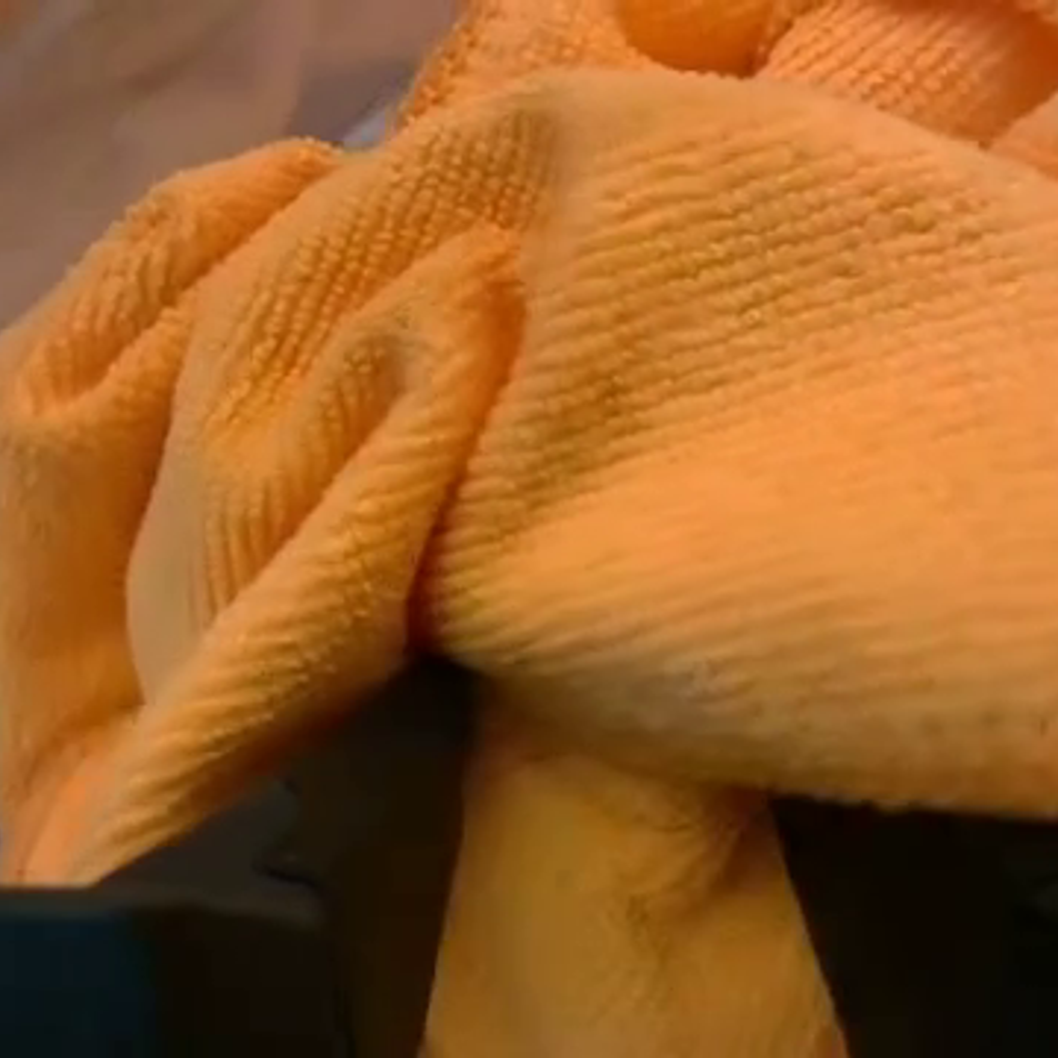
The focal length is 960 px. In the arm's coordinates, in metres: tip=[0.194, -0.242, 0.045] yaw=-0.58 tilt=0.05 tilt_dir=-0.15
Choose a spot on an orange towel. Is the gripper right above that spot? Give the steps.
Orange towel: at (771, 442)
Going straight down, the gripper lands at: (626, 702)
Gap right in the image: about 0.007 m
Gap up in the image: about 0.036 m
Image right, in the arm's axes = (cos(yaw), sin(yaw)) = (cos(-0.58), sin(-0.58)) = (0.836, -0.548)
Image up, in the arm's axes = (-sin(yaw), cos(yaw)) = (0.548, 0.836)
Move = gap right * image right + gap up * image up = 0.007 * (0.836, -0.548) + 0.036 * (0.548, 0.836) = (0.026, 0.026) m
New position = tip + move = (0.194, -0.242) + (0.026, 0.026) = (0.220, -0.216) m
Length of the move = sqrt(0.026^2 + 0.026^2) = 0.037 m
Lined up (within 0.02 m)? 0.037 >= 0.02, so no
